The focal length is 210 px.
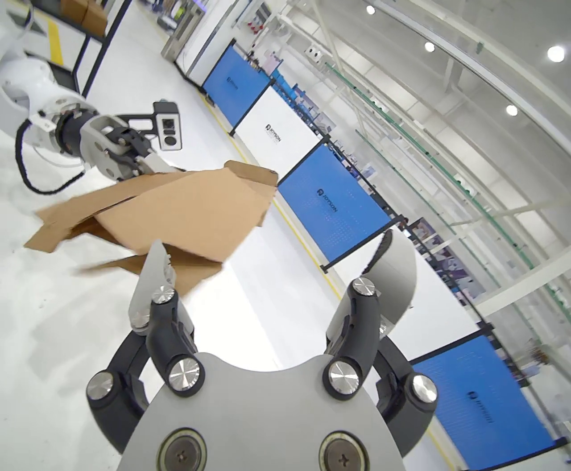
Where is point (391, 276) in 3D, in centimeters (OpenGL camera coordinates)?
(4.8, -1.9, -8.5)

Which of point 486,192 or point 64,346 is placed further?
point 486,192

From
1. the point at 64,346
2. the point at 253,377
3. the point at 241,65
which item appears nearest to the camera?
the point at 253,377

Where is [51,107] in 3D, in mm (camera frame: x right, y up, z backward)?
(-254, 144, -240)

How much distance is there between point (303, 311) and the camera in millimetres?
1876

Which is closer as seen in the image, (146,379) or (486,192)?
(146,379)

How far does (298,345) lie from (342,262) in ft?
4.974

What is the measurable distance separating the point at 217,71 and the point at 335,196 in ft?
8.644

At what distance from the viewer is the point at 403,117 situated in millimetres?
4052

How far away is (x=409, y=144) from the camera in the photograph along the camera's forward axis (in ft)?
13.359

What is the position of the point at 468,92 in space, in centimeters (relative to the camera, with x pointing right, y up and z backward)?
(330.2, 228.2, -323.3)

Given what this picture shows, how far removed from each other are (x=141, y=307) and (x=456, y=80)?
204.76 inches

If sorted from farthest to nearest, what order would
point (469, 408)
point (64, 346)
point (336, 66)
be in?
point (336, 66) > point (469, 408) > point (64, 346)

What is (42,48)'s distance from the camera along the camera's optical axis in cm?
154.9

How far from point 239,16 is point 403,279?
405.9 cm

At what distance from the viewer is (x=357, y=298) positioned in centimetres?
8.0

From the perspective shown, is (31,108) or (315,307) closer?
(31,108)

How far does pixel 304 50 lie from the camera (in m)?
4.471

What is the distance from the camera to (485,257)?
3.269 metres

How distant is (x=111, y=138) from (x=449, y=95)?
5267 mm

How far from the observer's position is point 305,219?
2964 millimetres

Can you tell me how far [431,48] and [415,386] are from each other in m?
5.290

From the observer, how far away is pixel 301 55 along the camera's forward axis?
450.0 cm
